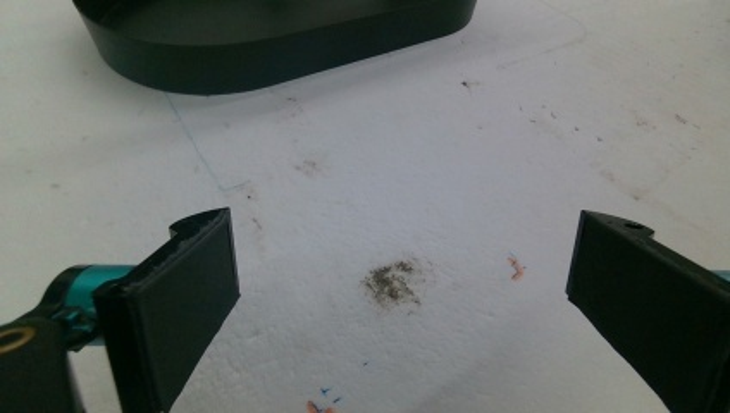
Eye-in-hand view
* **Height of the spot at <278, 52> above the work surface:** 0.8 inches
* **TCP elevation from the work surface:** 1.9 inches
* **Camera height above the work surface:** 5.5 inches
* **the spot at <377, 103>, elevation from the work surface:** 0.0 inches
